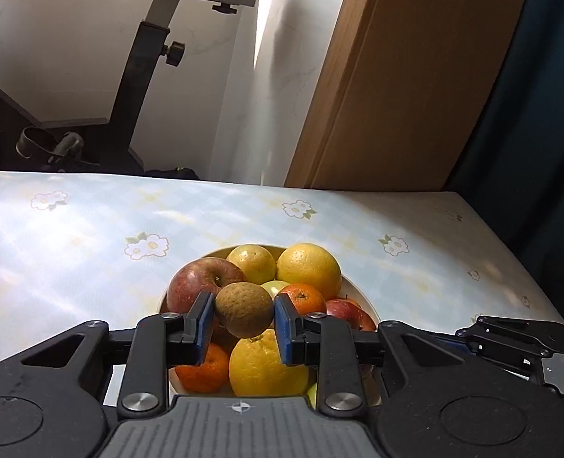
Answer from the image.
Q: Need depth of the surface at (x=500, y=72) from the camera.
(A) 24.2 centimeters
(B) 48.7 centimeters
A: (B)
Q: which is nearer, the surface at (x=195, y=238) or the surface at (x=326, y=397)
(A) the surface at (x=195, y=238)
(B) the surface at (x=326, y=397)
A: (B)
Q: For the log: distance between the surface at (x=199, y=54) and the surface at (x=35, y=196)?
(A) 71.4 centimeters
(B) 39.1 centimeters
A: (A)
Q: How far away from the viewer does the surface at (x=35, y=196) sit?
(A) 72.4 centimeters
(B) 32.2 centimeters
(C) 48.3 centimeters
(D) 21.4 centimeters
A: (B)
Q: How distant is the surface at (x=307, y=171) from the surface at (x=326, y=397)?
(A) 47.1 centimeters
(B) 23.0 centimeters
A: (A)
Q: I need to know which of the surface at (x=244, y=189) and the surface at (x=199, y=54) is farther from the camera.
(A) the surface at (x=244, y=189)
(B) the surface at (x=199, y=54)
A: (B)
